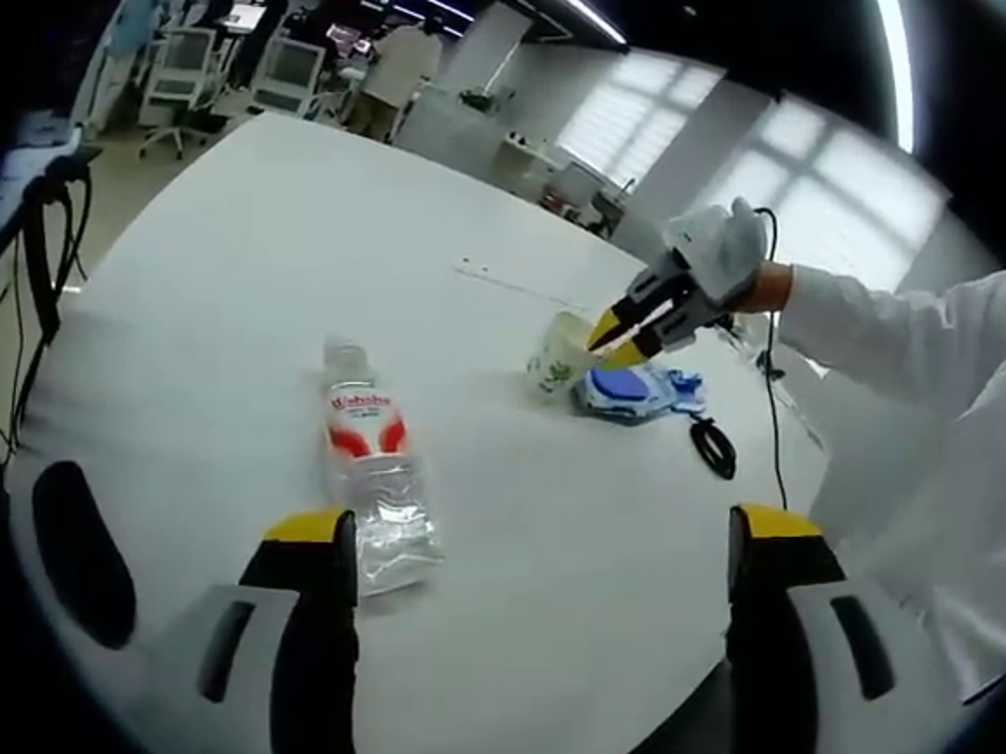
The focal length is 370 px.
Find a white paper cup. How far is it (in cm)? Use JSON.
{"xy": [560, 363], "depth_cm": 36.5}
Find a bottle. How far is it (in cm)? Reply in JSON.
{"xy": [376, 478], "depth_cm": 17.0}
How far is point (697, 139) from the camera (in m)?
2.732
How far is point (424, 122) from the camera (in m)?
1.300
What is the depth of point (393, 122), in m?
2.127
